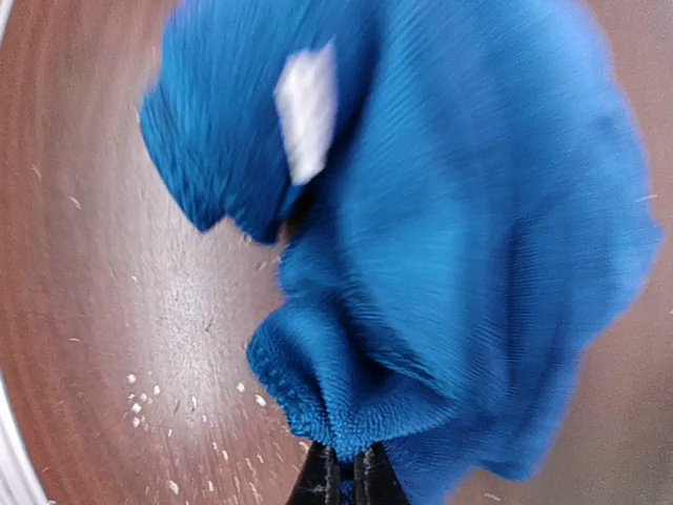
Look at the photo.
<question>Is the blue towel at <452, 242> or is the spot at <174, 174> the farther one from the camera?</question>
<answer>The blue towel at <452, 242> is the more distant one.</answer>
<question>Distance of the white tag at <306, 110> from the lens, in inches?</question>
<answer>I'd say 4.1 inches.</answer>
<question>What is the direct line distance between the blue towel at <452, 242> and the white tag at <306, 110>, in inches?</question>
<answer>Roughly 2.6 inches in a straight line.</answer>
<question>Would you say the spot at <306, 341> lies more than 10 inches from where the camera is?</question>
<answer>No.</answer>
